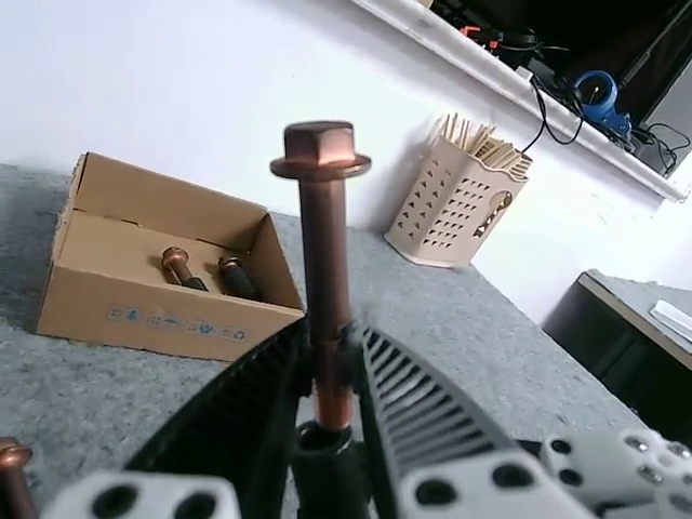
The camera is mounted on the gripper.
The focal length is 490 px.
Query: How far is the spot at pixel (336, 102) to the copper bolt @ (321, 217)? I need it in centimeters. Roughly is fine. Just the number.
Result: 47
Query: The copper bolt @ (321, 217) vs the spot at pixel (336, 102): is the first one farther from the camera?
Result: No
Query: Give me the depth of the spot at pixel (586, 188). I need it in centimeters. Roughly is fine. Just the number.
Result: 93
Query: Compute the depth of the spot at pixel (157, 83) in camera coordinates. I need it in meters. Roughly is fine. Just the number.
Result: 0.43
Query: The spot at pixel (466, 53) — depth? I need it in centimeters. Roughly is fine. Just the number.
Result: 58
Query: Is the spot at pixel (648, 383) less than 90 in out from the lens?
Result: Yes
